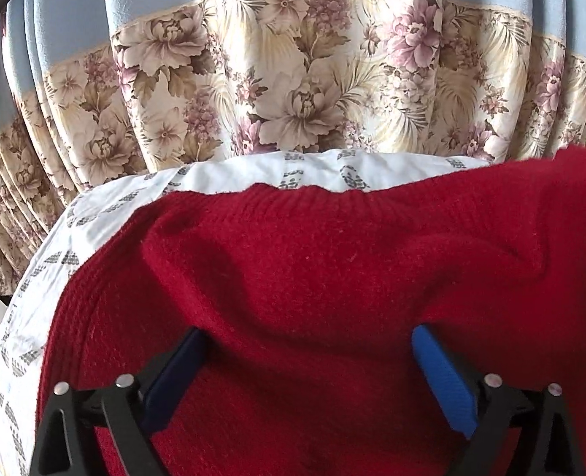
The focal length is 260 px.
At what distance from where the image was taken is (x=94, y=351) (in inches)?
3.55

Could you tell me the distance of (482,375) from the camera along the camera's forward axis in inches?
2.41

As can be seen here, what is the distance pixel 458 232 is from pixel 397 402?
0.10 m

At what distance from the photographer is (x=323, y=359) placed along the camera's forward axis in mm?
94

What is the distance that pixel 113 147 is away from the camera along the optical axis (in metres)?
0.48

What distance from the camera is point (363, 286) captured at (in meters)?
0.10

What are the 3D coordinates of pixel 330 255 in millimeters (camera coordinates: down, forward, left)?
(8, 114, -17)

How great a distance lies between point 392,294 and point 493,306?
0.06 m

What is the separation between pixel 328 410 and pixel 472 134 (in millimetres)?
523

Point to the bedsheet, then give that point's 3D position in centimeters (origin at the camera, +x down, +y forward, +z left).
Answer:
(95, 211), at (-3.8, 26.4, 25.6)

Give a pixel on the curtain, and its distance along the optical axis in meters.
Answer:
(306, 80), 0.377 meters

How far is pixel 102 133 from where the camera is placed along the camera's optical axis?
1.425ft

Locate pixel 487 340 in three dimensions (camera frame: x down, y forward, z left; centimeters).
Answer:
(4.5, 8.5, -8.6)

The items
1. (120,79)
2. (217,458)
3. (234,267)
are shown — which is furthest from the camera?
(120,79)

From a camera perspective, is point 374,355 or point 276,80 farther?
point 276,80

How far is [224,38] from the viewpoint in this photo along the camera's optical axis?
298mm

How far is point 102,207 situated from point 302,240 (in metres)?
0.29

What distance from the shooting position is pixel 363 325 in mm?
99

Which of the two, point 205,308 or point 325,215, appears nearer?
point 205,308
